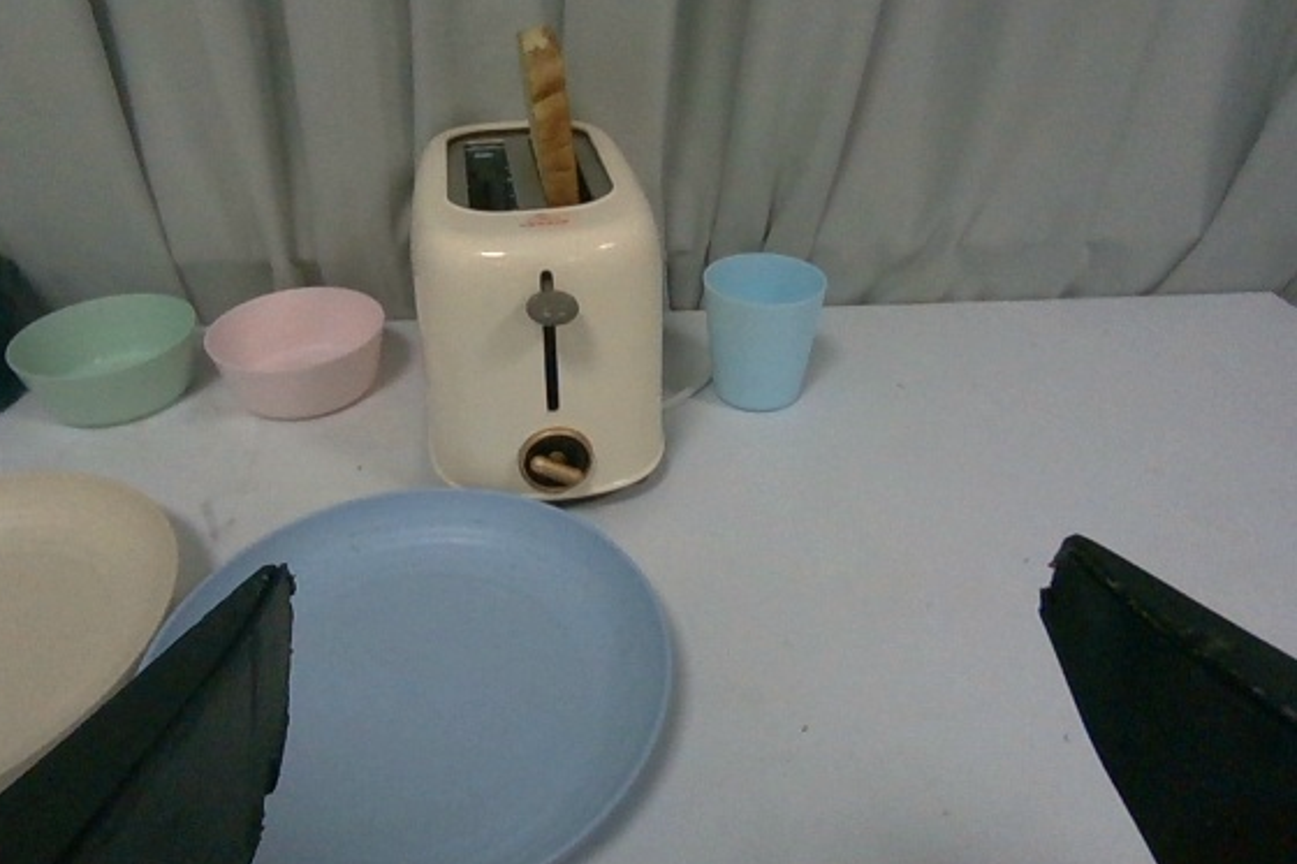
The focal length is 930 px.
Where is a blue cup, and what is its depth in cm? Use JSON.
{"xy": [774, 281], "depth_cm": 61.1}
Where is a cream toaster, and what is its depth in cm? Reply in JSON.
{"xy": [538, 295], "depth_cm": 43.0}
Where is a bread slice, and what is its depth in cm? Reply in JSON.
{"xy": [543, 63], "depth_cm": 47.6}
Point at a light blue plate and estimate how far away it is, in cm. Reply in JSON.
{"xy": [487, 659], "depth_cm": 42.2}
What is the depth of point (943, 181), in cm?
65.6
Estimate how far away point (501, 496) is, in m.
0.488
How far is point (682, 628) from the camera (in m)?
0.439
